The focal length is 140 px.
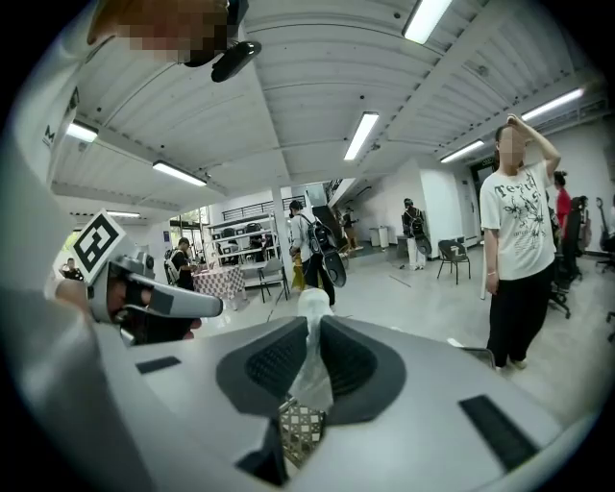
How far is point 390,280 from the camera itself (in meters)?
2.685

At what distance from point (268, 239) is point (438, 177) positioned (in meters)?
4.801

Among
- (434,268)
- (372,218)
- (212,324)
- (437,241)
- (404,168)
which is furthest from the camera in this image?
(372,218)

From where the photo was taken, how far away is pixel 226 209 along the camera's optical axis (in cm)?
457.8

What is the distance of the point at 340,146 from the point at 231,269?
3.341m

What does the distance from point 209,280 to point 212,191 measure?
255.0 centimetres

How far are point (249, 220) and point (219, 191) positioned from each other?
1173 mm

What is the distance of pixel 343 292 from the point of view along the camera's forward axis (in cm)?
259.7

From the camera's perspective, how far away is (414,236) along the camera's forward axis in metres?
2.850

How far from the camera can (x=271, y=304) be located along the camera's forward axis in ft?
8.493

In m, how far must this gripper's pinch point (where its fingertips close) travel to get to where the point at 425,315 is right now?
2.084

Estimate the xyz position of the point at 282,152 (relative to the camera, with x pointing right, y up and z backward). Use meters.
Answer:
(-0.584, 1.828, -2.552)

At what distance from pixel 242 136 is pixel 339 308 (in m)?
3.136

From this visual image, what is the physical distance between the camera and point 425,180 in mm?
2979

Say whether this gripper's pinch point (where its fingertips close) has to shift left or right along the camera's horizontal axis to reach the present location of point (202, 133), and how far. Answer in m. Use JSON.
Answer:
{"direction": "left", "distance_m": 1.624}

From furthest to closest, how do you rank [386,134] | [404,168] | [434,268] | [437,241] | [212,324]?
1. [404,168]
2. [437,241]
3. [434,268]
4. [386,134]
5. [212,324]

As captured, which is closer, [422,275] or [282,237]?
[422,275]

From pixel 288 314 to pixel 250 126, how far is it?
2.973m

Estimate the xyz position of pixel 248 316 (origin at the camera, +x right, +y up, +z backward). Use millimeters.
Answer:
(-1068, -1223, -2189)

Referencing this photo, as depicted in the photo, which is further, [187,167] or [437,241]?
[437,241]

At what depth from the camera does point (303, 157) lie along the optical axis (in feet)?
9.710

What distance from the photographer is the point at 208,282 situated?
7.645 ft

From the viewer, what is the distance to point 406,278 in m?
2.563

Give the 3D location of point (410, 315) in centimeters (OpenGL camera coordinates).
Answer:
(124.4, -89.3, -149.8)

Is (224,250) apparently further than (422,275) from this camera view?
Yes

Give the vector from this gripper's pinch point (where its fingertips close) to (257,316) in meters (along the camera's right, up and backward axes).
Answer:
(-0.898, -1.147, -2.070)

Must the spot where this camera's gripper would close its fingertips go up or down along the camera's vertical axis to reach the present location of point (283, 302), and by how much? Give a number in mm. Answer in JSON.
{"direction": "down", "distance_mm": 1045}
